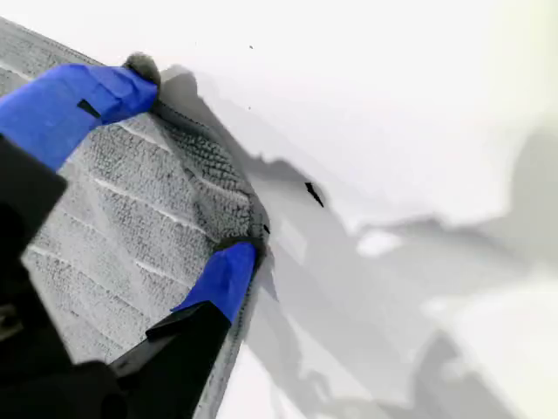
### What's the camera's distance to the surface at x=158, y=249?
About 16.5 cm.

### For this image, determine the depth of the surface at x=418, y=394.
It's about 13.5 cm away.

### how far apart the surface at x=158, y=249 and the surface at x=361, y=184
roughly 9.3 cm

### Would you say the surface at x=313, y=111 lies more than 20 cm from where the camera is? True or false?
False

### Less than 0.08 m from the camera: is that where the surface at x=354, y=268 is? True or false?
False

